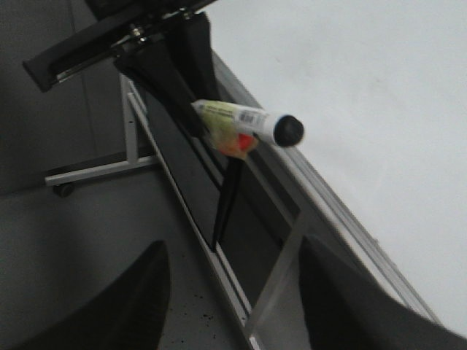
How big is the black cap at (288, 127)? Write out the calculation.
Actual span ≈ 1.6 cm
Edge pixels: (288, 115), (288, 146)
Apparent span = 146 − 115 = 31 px
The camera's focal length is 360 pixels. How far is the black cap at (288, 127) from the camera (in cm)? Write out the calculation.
Depth = focal length × actual span / apparent span = 360 × 1.6 / 31 = 18.6 cm
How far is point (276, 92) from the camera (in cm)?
36.3
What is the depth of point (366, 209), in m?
0.28
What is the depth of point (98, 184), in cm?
131.8
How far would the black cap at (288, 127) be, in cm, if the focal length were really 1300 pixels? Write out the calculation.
Depth = focal length × actual span / apparent span = 1300 × 1.6 / 31 = 67.1 cm
